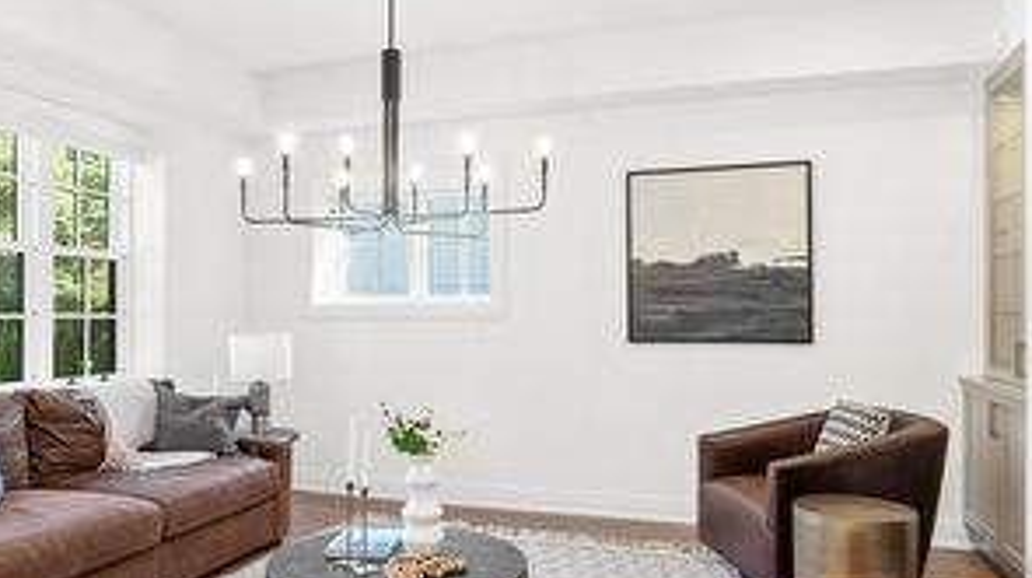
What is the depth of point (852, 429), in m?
3.963
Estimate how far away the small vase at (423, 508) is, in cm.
303.1
